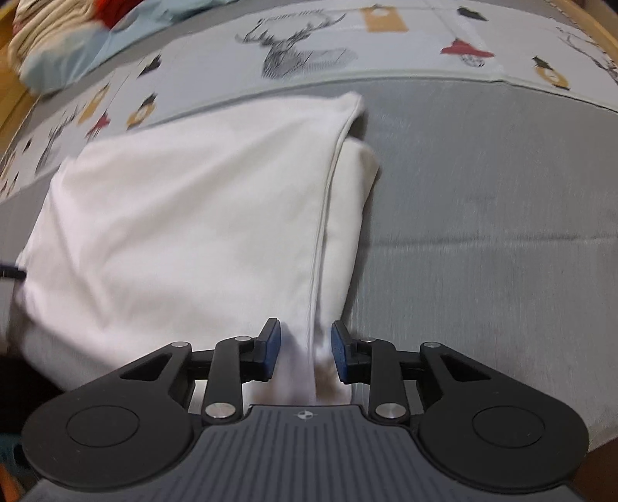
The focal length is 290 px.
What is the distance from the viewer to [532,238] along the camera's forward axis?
16.7 cm

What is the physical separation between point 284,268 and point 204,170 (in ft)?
0.33

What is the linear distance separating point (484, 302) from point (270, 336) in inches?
5.42

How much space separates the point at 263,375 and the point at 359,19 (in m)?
0.46

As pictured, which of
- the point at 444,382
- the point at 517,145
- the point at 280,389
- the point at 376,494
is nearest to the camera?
the point at 376,494

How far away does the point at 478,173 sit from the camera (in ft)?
0.64

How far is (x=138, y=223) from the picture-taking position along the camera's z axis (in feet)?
0.61

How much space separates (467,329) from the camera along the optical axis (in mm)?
158

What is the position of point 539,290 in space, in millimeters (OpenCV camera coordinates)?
(156, 20, 154)

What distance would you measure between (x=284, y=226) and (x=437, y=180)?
124mm

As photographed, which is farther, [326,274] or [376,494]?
[326,274]

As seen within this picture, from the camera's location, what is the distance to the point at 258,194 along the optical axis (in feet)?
0.58

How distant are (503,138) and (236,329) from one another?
265 mm

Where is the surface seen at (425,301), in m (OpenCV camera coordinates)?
(0.070, 0.025, 0.170)

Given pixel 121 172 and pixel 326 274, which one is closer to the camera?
pixel 326 274

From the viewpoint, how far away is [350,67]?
10.52 inches

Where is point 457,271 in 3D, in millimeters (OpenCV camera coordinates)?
(94, 7, 172)

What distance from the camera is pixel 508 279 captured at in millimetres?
162

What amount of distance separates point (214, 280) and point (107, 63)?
35.42 inches

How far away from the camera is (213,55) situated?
0.34 metres

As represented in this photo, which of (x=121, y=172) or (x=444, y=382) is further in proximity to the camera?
(x=121, y=172)

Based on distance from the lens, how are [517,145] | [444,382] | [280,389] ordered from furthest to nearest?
[517,145]
[280,389]
[444,382]

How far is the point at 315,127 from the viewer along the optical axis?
18.5cm
